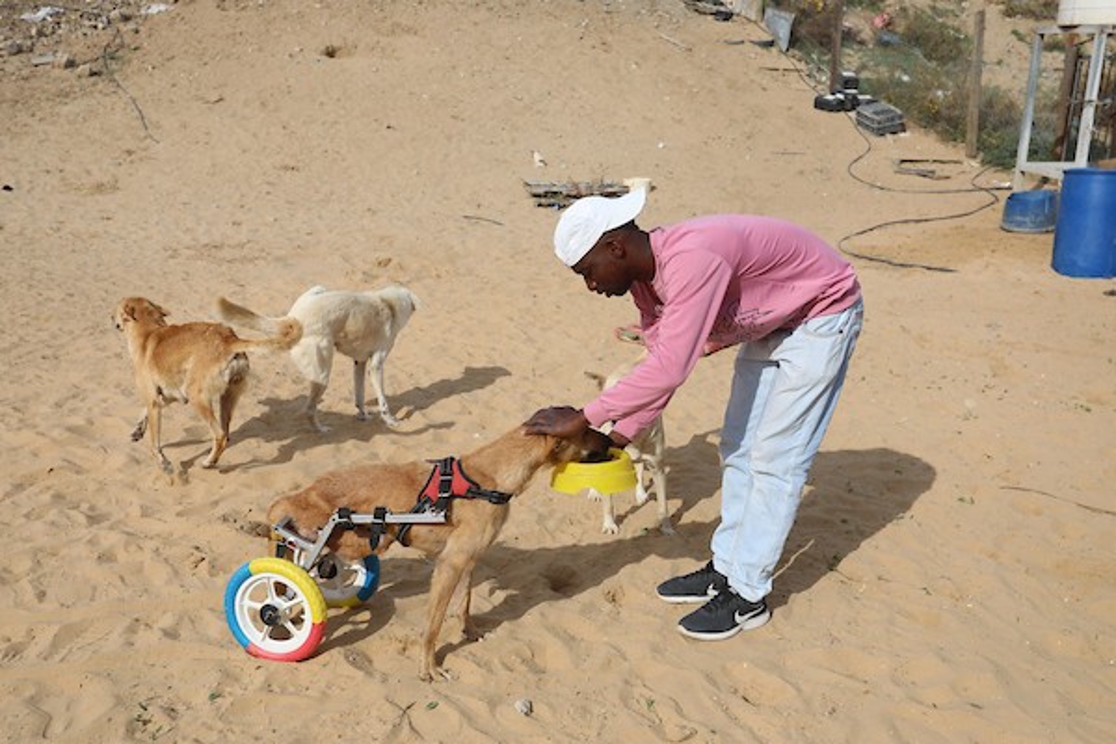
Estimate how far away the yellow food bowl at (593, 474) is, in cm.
368.8
